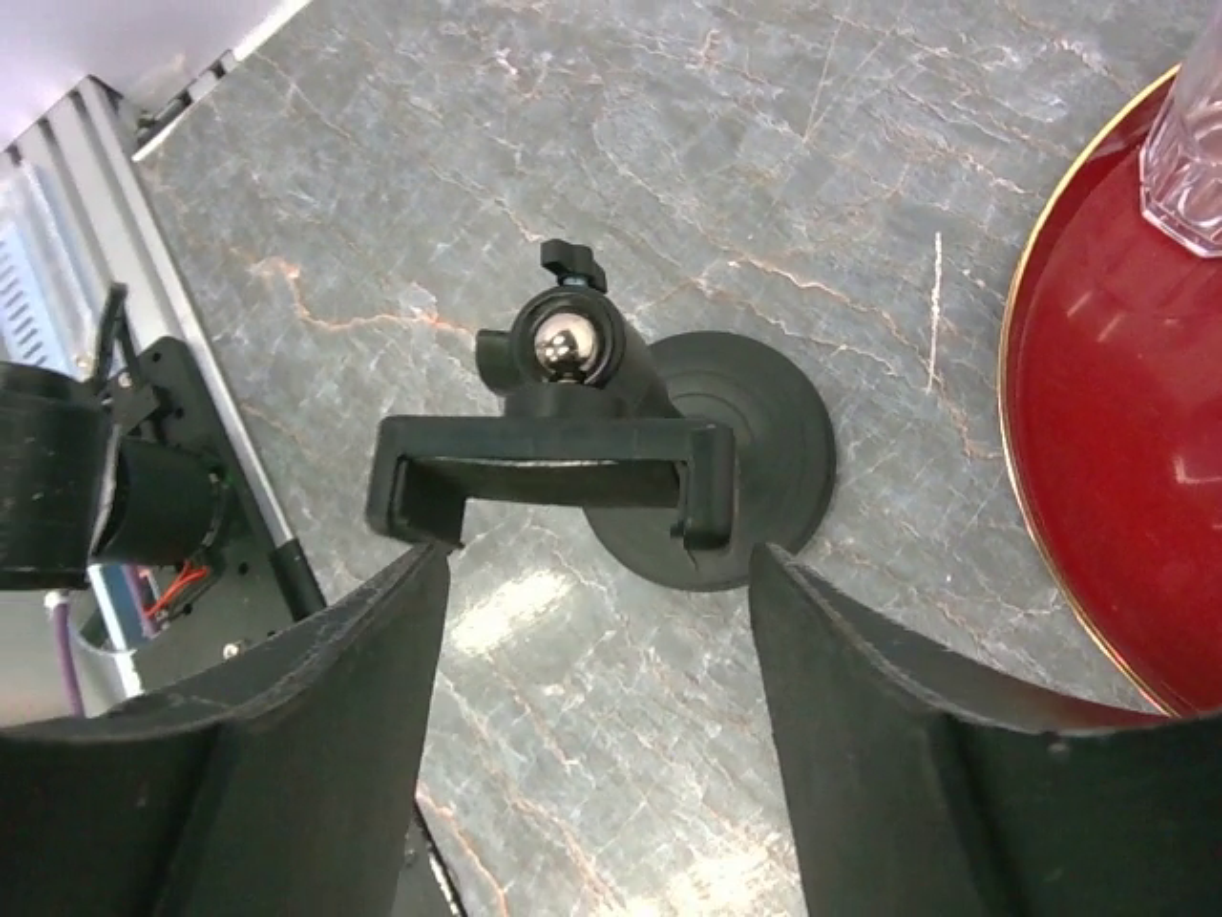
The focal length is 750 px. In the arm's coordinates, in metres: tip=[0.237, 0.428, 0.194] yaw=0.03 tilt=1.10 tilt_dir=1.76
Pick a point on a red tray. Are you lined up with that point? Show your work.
Red tray: pixel (1110, 386)
Going straight down, the gripper lands at: (722, 592)
Offset right in the image ≈ 0.151 m
Offset up in the image ≈ 0.074 m
Image right, in the arm's axes = (cos(yaw), sin(yaw)) = (cos(0.03), sin(0.03)) = (1.000, 0.030)
Image up, in the arm's axes = (-sin(yaw), cos(yaw)) = (-0.030, 1.000)
Move = offset right · image right + offset up · image up = 0.151 · (1.000, 0.030) + 0.074 · (-0.030, 1.000) = (0.149, 0.079) m
Goal = tip + move = (0.237, 0.428) + (0.149, 0.079) = (0.386, 0.507) m
Distance to move = √(0.149² + 0.079²) = 0.169 m
Lined up (within 0.02 m)? 0.169 ≥ 0.02, so no
